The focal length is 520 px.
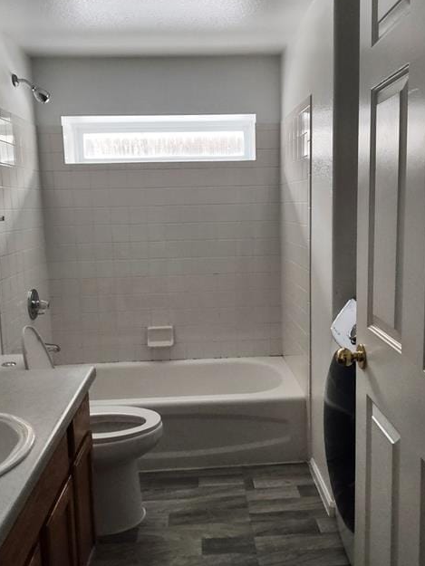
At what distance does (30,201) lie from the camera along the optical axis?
313cm

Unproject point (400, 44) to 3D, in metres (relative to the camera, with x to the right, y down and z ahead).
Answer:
(0.40, -0.51, 1.08)

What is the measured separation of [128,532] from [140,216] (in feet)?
6.23

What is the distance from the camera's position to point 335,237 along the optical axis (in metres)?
2.21

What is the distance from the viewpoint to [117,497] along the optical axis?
2339mm

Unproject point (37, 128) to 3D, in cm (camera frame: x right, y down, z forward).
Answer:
(-110, -98, 328)

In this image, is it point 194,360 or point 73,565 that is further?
point 194,360

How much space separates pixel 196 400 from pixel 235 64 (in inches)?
82.4

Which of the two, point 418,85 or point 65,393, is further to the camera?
point 65,393

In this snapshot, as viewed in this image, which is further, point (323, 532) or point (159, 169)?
point (159, 169)

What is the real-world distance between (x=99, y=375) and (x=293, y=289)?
138 centimetres

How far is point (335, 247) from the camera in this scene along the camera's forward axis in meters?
2.21

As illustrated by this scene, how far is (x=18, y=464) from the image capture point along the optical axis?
1.22 meters

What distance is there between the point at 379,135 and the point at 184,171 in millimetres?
2265

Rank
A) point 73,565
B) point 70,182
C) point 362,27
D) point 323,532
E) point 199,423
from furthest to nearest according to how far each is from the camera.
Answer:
point 70,182 → point 199,423 → point 323,532 → point 73,565 → point 362,27

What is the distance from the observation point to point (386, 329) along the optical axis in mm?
1244

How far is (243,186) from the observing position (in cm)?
342

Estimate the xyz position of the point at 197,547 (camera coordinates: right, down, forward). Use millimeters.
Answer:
(-64, 1116, 2195)

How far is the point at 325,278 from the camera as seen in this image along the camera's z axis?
236 cm

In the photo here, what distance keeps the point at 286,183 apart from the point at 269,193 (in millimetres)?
225

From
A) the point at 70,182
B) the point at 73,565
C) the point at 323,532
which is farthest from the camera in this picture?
the point at 70,182

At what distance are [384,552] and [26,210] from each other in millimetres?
2581

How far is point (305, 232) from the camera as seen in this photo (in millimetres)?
2740
